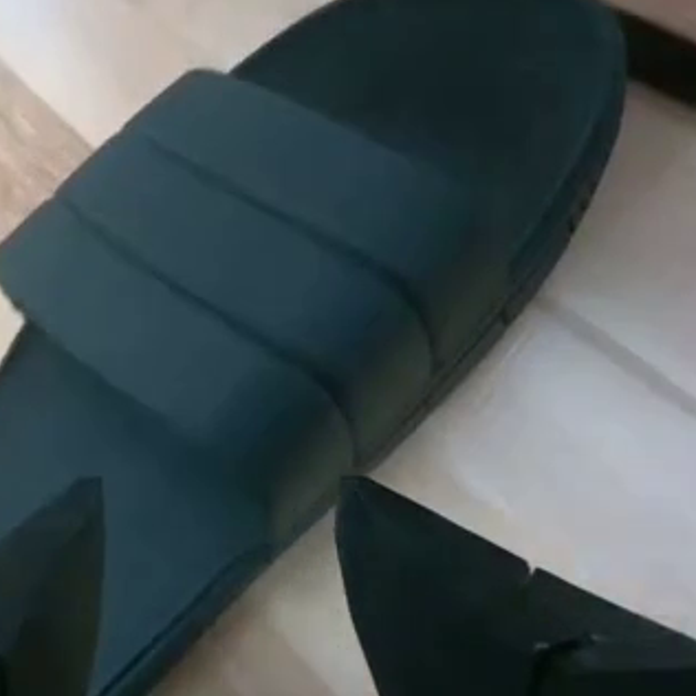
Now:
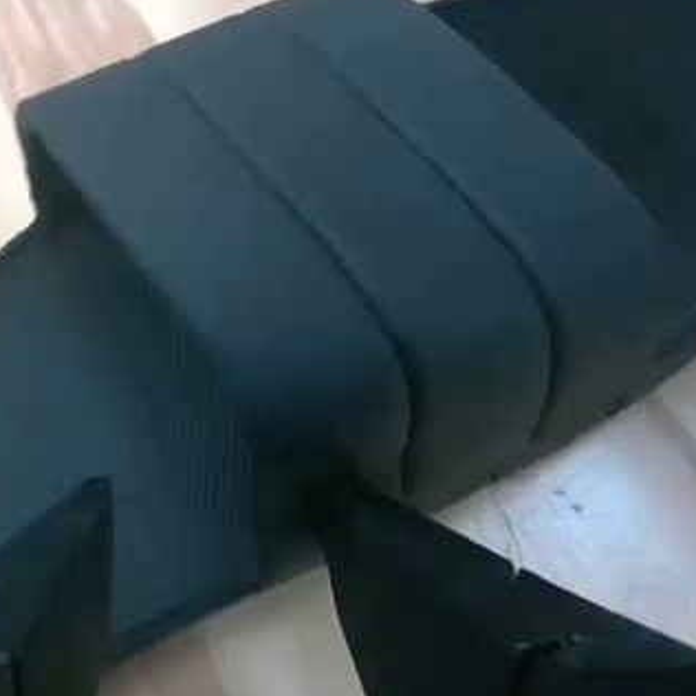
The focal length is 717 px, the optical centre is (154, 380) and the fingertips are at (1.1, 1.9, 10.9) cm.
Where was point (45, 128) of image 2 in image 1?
[5, 278]
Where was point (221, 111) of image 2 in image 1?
[121, 229]
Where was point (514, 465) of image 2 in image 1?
[437, 394]
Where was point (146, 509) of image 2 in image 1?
[174, 514]
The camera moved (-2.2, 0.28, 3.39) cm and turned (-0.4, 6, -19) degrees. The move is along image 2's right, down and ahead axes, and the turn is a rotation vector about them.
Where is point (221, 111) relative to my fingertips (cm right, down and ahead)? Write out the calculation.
In image 1: (121, 229)
Lens distortion: small
Corrected for the turn = (121, 229) rotated by (0.4, -6, 19) degrees = (99, 208)
Disparity in x = 99 - 221 = -122 px
Pixels from centre = 99 - 154 = -55 px
Depth = (focal length · move right - pixels from centre · move ahead) / disparity = (717 · (-2.2) - (-55) · 3.39) / (-122) = (-1577.4 - (-186.45)) / (-122) = -1390.95 / (-122) = 11.4 cm
Right of the camera = (x - centre x) · depth / focal length = (221 - 154) · 11.4 / 717 = 1.1 cm
Down from the camera = (y - centre y) · depth / focal length = (111 - 380) · 11.4 / 717 = -4.3 cm
From the fingertips = (right, down, depth) - fingertips = (1.1, -4.3, 11.4) - (1.1, 1.9, 10.9) = (0.0, -6.2, 0.5) cm
Would closing now pinch that exact spot? no
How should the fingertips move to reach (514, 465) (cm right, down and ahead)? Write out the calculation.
In image 1: (437, 394)
Lens distortion: small
Corrected for the turn = (437, 394) rotated by (0.4, -6, 19) degrees = (336, 465)
Disparity in x = 336 - 514 = -178 px
Pixels from centre = 336 - 154 = 182 px
Depth = (focal length · move right - pixels from centre · move ahead) / disparity = (717 · (-2.2) - 182 · 3.39) / (-178) = (-1577.4 - 616.98) / (-178) = -2194.38 / (-178) = 12.3 cm
Right of the camera = (x - centre x) · depth / focal length = (514 - 154) · 12.3 / 717 = 6.2 cm
Down from the camera = (y - centre y) · depth / focal length = (465 - 380) · 12.3 / 717 = 1.5 cm
From the fingertips = (right, down, depth) - fingertips = (6.2, 1.5, 12.3) - (1.1, 1.9, 10.9) = (5.1, -0.4, 1.4) cm
Would closing now pinch that exact spot? no
